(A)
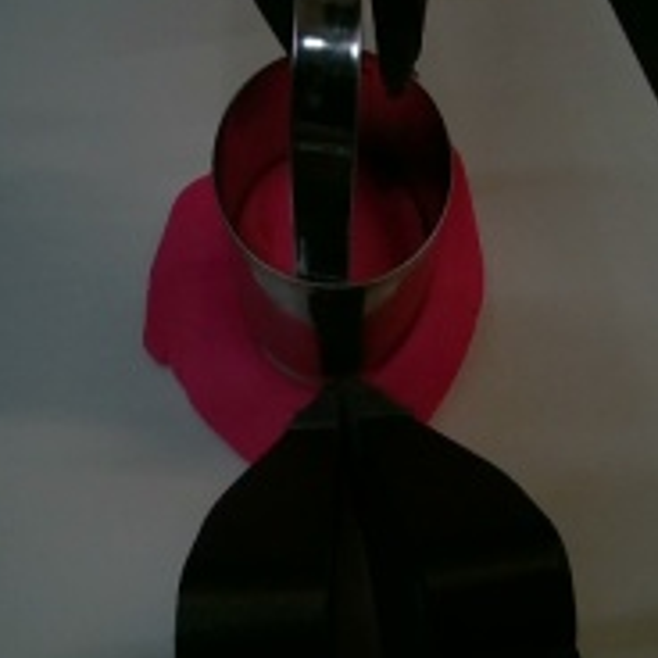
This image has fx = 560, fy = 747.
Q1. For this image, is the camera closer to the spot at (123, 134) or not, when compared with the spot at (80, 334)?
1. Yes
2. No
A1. 2.

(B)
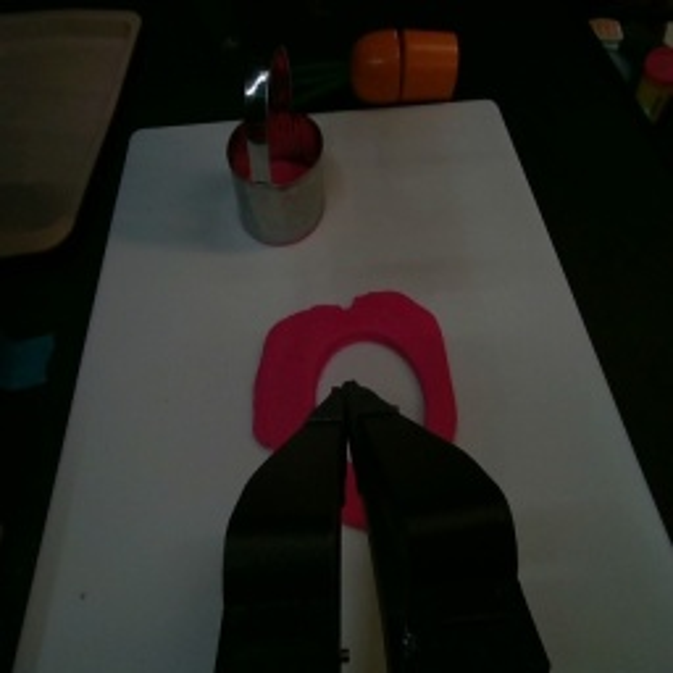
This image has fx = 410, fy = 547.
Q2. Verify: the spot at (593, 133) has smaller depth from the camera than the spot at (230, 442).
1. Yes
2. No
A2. 2.

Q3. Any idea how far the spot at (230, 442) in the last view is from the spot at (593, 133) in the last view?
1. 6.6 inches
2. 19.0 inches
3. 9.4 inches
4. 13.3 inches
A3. 4.

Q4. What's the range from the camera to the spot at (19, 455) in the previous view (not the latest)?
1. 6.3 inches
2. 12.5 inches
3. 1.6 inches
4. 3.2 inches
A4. 1.

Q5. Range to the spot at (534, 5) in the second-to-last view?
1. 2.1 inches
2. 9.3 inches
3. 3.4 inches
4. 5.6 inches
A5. 2.

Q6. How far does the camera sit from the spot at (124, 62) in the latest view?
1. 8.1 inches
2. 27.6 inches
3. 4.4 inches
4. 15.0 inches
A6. 4.

